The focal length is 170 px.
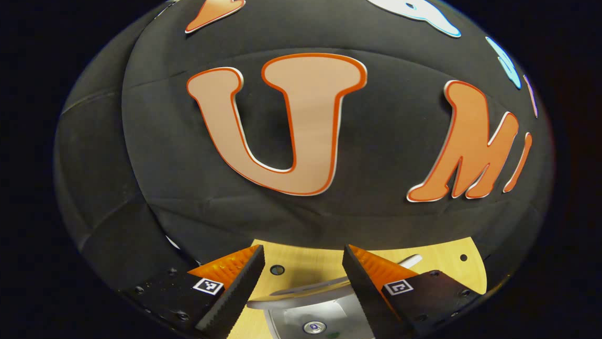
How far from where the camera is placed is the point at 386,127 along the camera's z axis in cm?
24.3

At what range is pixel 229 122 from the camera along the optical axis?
284mm

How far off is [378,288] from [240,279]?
0.086m

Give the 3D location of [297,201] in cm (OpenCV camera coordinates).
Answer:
(-0.8, 8.5, 38.3)

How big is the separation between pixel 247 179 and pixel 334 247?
17.29 inches

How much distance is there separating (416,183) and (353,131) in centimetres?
19.8

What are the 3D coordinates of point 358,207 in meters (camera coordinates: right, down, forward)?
(0.132, 0.098, 0.362)

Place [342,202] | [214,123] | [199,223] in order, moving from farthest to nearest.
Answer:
1. [199,223]
2. [342,202]
3. [214,123]

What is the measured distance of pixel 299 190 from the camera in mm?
340

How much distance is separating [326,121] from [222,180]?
29.7 centimetres

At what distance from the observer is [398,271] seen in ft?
0.261

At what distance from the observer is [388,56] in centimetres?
17.7

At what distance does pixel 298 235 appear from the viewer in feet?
1.716

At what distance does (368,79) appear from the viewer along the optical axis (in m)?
0.206

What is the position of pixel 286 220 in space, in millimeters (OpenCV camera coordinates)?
(-41, 164, 457)

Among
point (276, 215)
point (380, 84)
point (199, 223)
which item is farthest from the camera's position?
point (199, 223)

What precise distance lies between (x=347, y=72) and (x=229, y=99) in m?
0.199

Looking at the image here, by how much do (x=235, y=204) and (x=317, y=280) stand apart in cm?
44.2

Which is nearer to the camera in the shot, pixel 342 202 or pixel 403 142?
pixel 403 142

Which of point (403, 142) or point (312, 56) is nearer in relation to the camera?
point (312, 56)

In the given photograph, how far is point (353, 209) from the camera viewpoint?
1.212ft

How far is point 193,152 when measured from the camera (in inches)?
13.42

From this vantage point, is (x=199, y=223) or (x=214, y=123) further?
(x=199, y=223)
